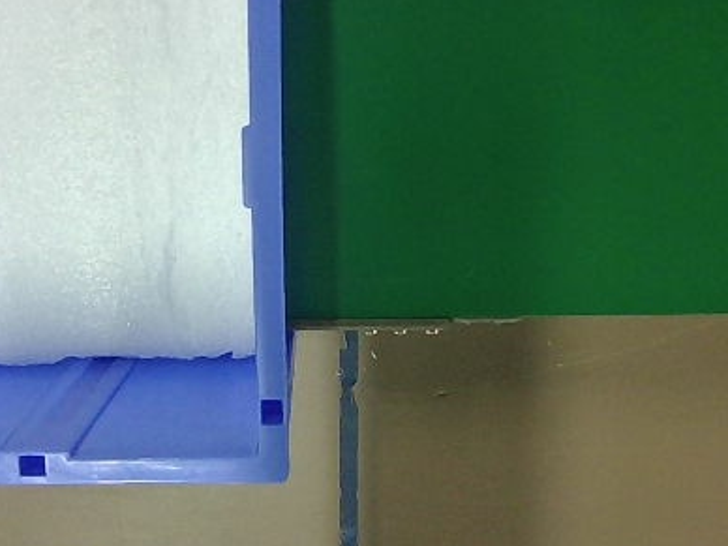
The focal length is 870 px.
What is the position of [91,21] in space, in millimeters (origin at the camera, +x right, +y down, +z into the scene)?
(-129, -119, 402)

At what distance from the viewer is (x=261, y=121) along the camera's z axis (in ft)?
1.030

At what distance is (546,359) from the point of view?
1.592 ft

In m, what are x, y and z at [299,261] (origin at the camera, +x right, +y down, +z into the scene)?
(-0.029, -0.005, 0.392)

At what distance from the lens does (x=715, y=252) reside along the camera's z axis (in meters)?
0.403

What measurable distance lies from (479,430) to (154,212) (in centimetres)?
21.6

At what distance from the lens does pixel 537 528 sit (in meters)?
0.505

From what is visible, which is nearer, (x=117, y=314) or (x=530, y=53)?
(x=530, y=53)

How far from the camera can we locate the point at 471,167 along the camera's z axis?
38.9 centimetres

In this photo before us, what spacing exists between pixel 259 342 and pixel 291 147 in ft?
0.314

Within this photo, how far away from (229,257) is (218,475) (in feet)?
0.405

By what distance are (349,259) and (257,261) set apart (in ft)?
0.244

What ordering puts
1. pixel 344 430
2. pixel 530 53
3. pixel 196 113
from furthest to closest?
pixel 344 430, pixel 196 113, pixel 530 53

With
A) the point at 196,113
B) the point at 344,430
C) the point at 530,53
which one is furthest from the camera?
the point at 344,430

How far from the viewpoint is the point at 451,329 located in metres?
0.479

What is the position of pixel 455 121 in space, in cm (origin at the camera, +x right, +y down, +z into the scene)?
(4.0, -6.7, 38.5)

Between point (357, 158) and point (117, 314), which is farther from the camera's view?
point (117, 314)

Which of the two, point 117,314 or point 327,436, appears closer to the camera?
point 117,314

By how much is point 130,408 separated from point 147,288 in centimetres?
6.8

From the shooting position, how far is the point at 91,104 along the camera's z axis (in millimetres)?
409

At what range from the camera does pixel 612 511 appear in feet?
1.658

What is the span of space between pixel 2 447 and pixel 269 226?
0.467 ft

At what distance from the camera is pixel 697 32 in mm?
384
